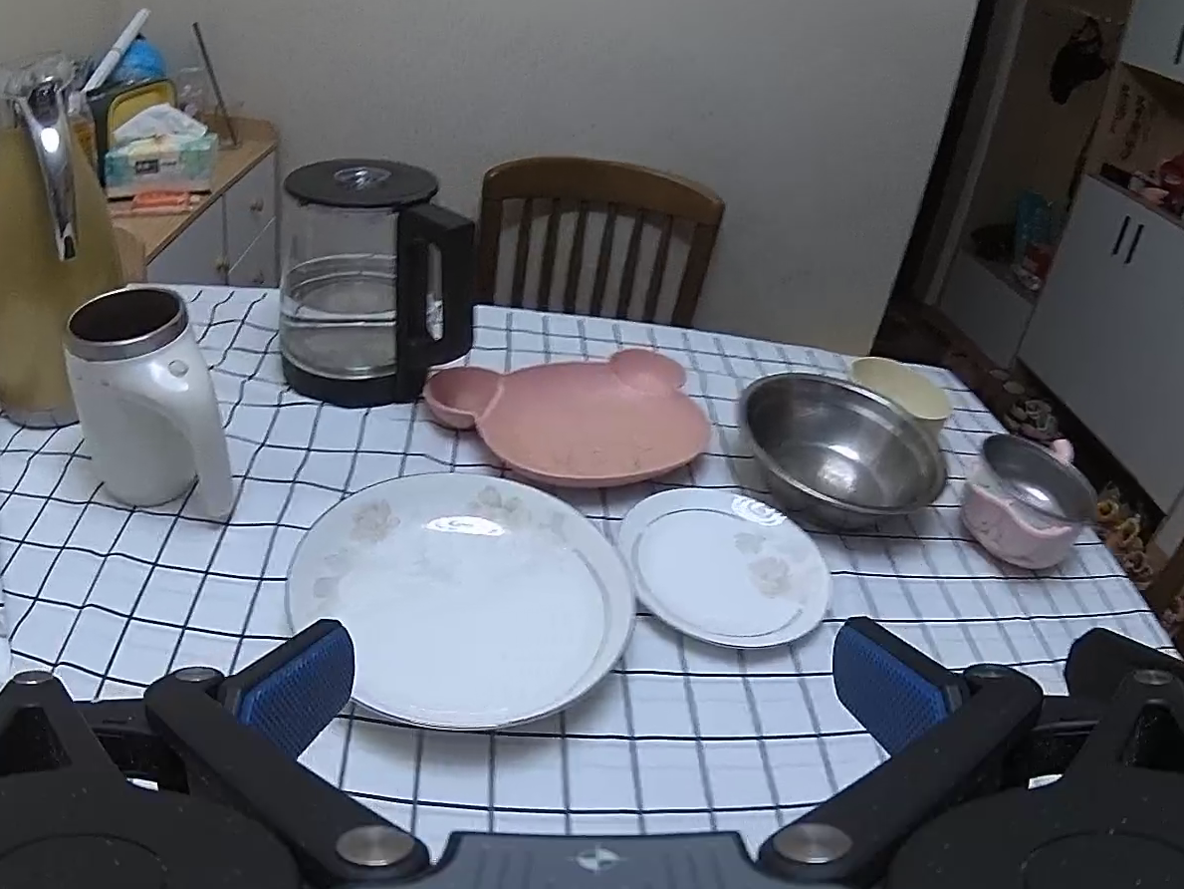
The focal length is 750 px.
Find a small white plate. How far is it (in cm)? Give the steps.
Position in the image: (724, 566)
Edge pixels: (619, 534), (828, 604)
Size in pixels = √((828 − 619)² + (604 − 534)²) = 220 px
True size ≈ 15.5 cm
Distance = focal length × true size ÷ size in pixels = 750 × 15.5 ÷ 220 = 52.8 cm
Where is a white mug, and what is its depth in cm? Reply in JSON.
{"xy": [145, 407], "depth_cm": 39.4}
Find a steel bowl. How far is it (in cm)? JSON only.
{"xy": [843, 446], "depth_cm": 65.5}
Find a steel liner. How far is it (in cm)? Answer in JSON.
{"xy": [1028, 501], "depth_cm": 52.0}
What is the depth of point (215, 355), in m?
0.615
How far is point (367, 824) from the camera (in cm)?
6.3
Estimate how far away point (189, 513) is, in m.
0.453
